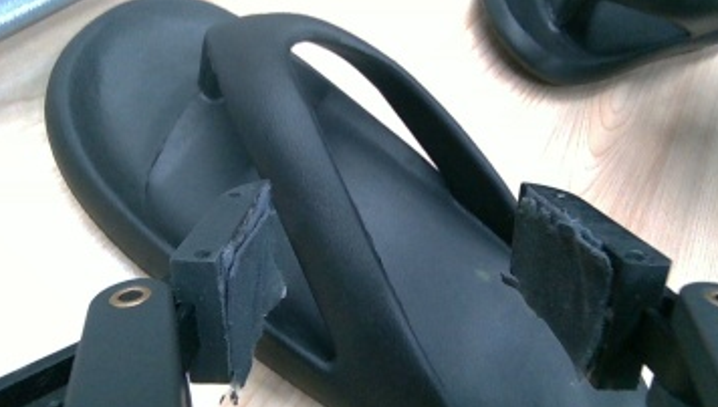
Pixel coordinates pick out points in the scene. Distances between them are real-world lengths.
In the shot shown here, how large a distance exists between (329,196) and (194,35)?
0.378ft

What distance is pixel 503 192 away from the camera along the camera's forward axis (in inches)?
6.86

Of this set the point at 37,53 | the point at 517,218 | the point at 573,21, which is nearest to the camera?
the point at 517,218

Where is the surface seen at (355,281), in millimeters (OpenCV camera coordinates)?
(-1, 23, 131)

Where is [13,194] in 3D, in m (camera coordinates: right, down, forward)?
(-0.127, -0.003, 0.158)

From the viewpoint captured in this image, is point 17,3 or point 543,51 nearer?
point 17,3

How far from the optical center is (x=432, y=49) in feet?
0.881

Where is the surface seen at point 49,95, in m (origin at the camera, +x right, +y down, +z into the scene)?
(-0.116, -0.040, 0.161)

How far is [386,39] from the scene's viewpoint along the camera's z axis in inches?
10.22

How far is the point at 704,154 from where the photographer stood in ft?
1.019

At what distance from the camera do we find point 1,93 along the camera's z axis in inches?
6.81

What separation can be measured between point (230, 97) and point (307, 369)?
3.62 inches

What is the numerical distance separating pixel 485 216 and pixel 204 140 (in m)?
0.118

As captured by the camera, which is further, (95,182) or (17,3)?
(17,3)

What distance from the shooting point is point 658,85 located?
332 mm

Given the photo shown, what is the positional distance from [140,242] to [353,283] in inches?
3.00

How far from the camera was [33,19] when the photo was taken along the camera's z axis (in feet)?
0.619

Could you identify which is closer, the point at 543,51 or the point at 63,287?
the point at 63,287

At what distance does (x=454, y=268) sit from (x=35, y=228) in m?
0.157

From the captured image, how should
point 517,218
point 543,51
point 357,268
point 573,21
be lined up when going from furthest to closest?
1. point 573,21
2. point 543,51
3. point 357,268
4. point 517,218

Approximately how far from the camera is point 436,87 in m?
0.254

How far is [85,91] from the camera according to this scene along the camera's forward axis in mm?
165

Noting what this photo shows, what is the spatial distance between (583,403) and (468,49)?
0.684 ft
